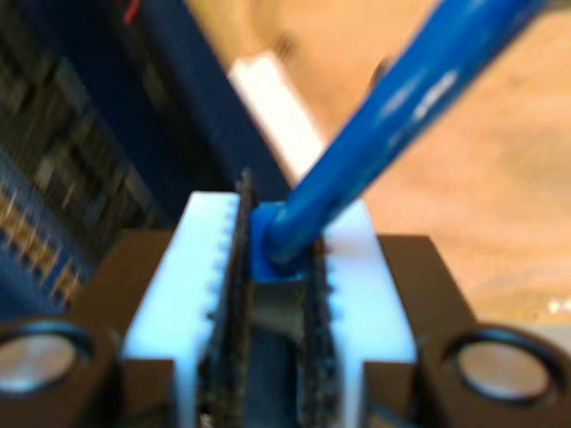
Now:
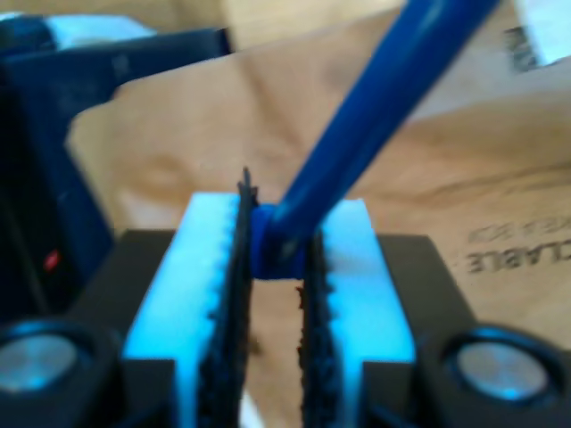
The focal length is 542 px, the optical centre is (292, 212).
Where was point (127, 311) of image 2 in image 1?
on the gripper
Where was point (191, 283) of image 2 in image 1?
moved
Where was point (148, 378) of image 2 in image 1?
on the gripper
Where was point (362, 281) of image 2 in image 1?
moved
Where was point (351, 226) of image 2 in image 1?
moved
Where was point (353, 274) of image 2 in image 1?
moved
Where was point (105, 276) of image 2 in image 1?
on the gripper
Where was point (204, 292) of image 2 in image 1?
moved
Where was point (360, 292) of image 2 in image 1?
moved
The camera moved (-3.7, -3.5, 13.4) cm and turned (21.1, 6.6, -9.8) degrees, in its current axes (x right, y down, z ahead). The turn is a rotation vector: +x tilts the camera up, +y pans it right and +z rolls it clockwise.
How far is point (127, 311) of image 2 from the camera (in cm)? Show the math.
Same point in image 1: it moves with the camera, so can't triangulate
Estimated depth ≈ 7.4 cm
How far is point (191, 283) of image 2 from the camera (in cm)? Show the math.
Same point in image 1: it moved, so can't triangulate
Estimated depth ≈ 8.0 cm
